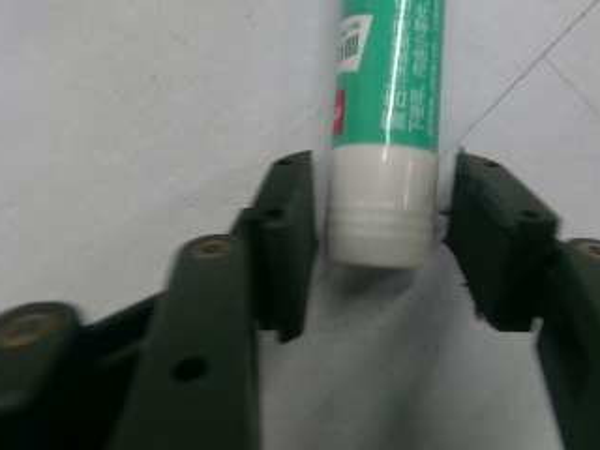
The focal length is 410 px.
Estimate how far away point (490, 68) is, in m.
0.113
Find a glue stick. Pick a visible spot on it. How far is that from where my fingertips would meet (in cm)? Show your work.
Where the fingertips would meet: pixel (374, 207), depth ≈ 10.8 cm
Glue stick: pixel (381, 186), depth ≈ 8.5 cm
Ahead = object depth − fingertip depth = 8.5 − 10.8 = -2.3 cm
Right of the fingertips ≈ 0.1 cm
Down from the fingertips ≈ -0.3 cm
Distance = √(ahead² + right² + down²) = √((-2.3)² + 0.1² + (-0.3)²) = 2.3 cm
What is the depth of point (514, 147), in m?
0.114
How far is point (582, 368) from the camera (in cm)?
5.9
